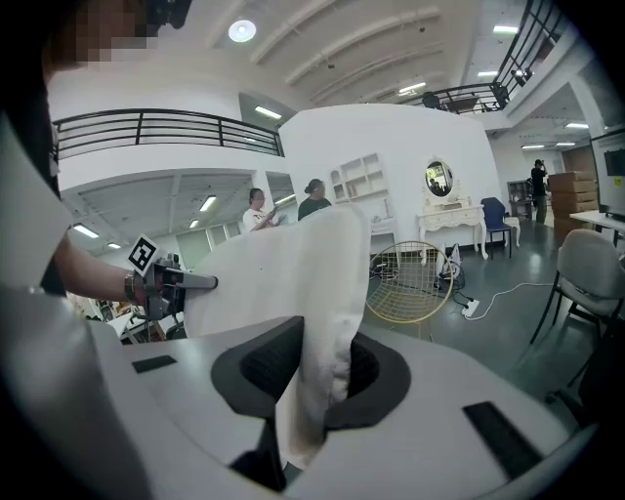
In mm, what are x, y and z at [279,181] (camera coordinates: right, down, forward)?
(-995, -1849, 3947)

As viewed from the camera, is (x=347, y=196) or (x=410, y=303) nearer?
(x=410, y=303)

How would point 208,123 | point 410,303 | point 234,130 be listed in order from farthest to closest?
point 234,130, point 208,123, point 410,303

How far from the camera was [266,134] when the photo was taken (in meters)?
3.361

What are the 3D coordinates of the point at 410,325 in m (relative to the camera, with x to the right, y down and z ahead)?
(0.828, 0.688, 1.061)

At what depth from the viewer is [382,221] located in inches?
93.43

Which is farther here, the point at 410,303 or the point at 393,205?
the point at 393,205

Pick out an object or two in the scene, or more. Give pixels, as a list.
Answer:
- gold wire chair (410, 283)
- cushion (318, 322)

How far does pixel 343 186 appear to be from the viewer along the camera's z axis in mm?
2551

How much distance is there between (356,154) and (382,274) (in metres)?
2.149

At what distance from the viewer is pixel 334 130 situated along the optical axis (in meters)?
2.500

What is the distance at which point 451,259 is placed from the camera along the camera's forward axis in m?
1.313

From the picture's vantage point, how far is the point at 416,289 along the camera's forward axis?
1460mm

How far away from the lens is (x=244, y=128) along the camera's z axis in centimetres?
269.5

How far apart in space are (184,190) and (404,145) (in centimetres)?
467.5

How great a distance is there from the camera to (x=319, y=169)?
2.943m

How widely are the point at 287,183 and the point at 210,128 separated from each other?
2620 mm

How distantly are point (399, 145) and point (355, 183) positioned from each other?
3.303ft
